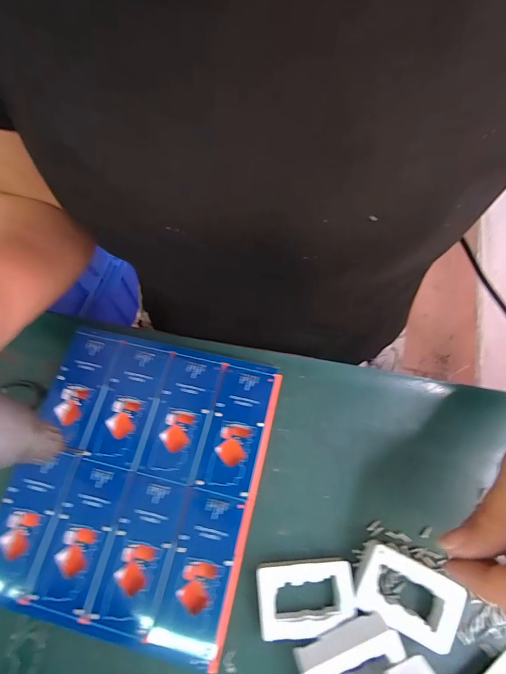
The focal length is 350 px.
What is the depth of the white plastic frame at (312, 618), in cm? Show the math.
Edge pixels: (258, 600), (355, 600)
Actual size ~ 6.0 cm
Size in the image = 355 - 258 = 97 px
Depth = focal length * actual size / size in the image = 350 * 6.0 / 97 = 21.6 cm
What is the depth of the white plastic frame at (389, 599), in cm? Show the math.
Edge pixels: (357, 570), (460, 624)
Actual size ~ 7.0 cm
Size in the image = sqrt((460 - 357)**2 + (624 - 570)**2) = 116 px
Depth = focal length * actual size / size in the image = 350 * 7.0 / 116 = 21.1 cm
